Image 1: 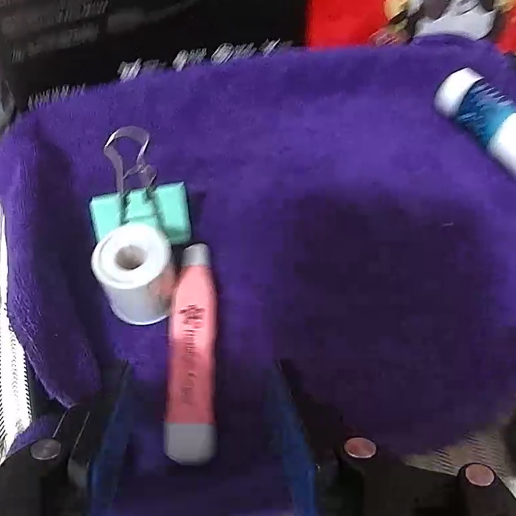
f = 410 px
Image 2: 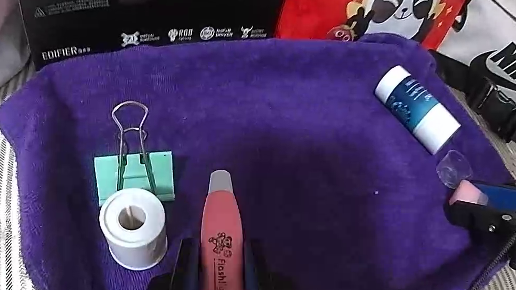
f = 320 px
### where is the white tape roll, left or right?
left

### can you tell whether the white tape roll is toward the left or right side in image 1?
left

